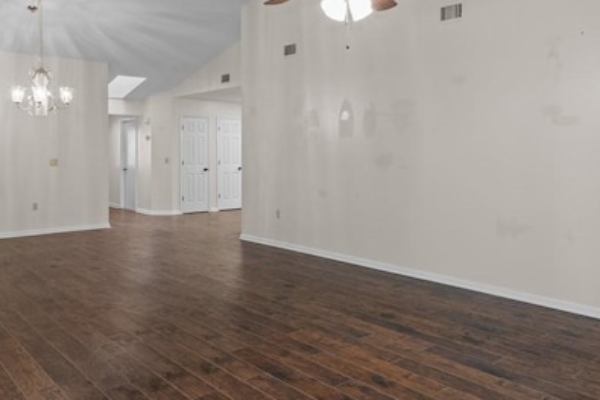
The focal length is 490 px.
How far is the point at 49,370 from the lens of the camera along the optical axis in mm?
3023

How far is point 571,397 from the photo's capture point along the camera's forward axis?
2.68m

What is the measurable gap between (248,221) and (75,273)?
2.55 m

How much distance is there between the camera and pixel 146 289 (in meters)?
4.75

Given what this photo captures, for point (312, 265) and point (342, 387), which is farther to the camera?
point (312, 265)

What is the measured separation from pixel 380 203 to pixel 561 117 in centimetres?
206

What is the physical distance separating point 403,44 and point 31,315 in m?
4.27

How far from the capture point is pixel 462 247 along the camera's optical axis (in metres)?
4.77

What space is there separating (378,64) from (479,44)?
3.85 ft

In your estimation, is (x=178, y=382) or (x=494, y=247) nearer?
(x=178, y=382)

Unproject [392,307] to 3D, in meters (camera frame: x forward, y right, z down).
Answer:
(4.20, 0.78, 0.90)

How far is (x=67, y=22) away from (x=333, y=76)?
3686 millimetres

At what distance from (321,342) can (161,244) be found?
424cm

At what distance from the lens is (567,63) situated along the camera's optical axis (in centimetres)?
396

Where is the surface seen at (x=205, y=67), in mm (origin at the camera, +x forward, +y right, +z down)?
(9241, -1795, -2531)

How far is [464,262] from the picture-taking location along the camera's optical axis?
478 cm

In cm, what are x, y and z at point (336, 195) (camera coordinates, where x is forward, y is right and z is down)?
(598, 45, -6)

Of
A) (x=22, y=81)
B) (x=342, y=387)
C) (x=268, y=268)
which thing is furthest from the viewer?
(x=22, y=81)

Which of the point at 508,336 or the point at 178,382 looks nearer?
the point at 178,382

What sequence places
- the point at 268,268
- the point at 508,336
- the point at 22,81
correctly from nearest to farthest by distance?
the point at 508,336
the point at 268,268
the point at 22,81

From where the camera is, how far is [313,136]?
6.20m

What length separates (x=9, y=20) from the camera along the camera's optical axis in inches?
243

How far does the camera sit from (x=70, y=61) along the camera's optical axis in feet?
26.4
